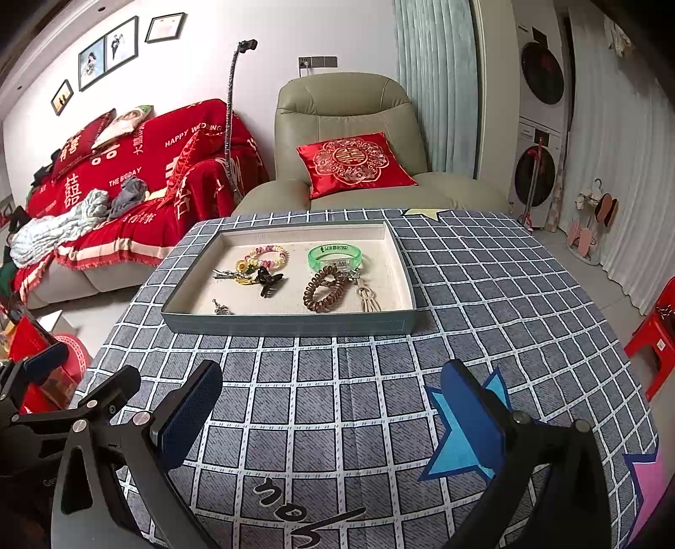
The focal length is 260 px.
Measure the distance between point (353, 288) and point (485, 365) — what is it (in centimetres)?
18.4

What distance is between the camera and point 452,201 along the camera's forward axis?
31.20 inches

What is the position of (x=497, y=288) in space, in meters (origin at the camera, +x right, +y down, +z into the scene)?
(0.235, 0.000, 0.312)

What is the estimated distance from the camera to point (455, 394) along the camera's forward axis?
0.09m

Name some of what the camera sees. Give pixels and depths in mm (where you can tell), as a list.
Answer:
- red plastic stool (653, 338)
- light tiled floor (591, 287)
- tray (291, 327): 262 mm
- red embroidered cushion (352, 162): 946 mm
- pale teal curtain (434, 80): 944 mm
- grey-blue checked tablecloth (484, 295): 304 mm

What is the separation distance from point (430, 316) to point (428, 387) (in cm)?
9.4

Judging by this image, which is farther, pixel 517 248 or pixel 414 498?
pixel 517 248

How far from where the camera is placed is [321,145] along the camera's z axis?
1.03 m

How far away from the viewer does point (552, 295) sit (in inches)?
11.44

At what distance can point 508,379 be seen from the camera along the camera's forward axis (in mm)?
206

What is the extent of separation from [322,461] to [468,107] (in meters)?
1.37

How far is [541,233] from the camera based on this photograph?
161.9 centimetres

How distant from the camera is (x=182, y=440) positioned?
0.06m

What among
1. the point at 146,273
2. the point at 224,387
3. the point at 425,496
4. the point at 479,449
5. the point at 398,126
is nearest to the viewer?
the point at 479,449

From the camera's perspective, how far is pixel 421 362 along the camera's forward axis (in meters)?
0.24

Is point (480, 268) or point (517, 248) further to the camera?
point (517, 248)

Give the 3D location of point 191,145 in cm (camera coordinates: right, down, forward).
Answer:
(-59.9, -61.4, 87.7)

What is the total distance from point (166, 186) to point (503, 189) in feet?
6.43
